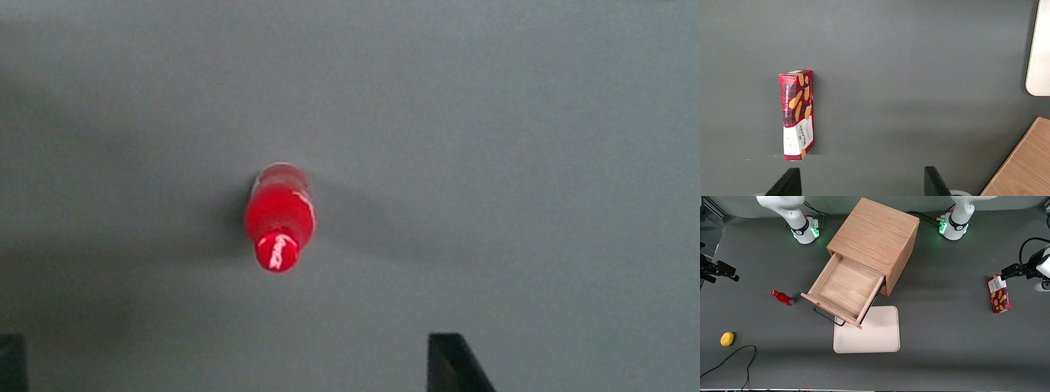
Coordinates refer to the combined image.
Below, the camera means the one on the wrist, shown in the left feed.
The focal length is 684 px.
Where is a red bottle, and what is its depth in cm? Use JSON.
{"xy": [278, 216], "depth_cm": 46.3}
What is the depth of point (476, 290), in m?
0.617
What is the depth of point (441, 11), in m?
0.593
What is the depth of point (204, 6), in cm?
59.9
